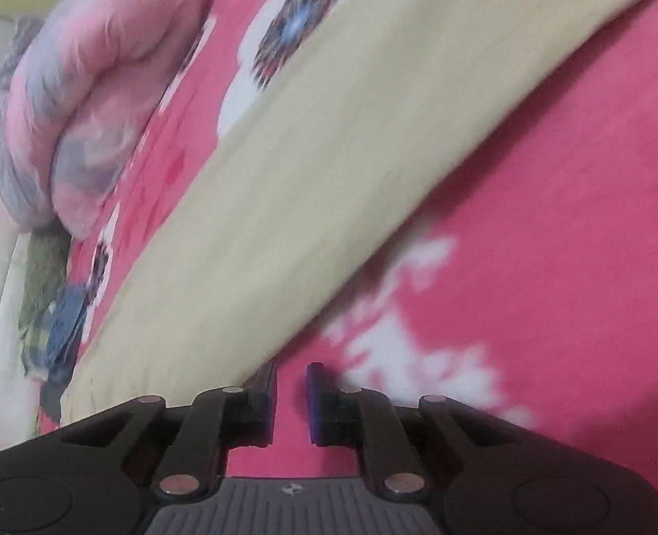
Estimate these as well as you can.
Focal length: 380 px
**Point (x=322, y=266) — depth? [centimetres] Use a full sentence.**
The depth of point (x=322, y=266) is 16.3cm.

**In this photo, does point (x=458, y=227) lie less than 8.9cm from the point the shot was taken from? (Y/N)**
N

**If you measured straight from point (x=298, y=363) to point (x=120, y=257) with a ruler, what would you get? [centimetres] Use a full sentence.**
The Euclidean distance from point (x=298, y=363) to point (x=120, y=257) measures 49.2cm.

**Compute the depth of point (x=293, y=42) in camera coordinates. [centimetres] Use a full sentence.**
Measured from the camera, point (x=293, y=42) is 30.4cm away.

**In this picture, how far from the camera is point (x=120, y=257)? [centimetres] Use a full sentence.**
From the lens, point (x=120, y=257) is about 55.0cm away.

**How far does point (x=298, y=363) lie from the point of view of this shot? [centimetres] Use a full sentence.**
From where the picture was taken, point (x=298, y=363) is about 17.9cm away.

